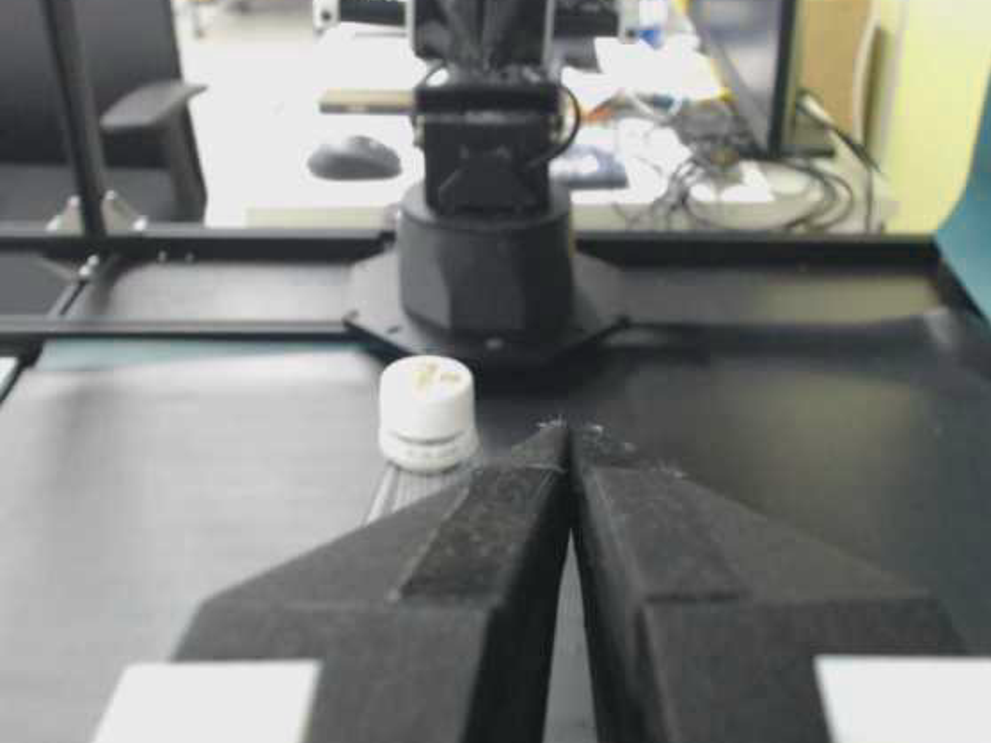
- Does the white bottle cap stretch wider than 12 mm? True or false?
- true
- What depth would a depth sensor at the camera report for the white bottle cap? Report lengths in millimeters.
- 322 mm
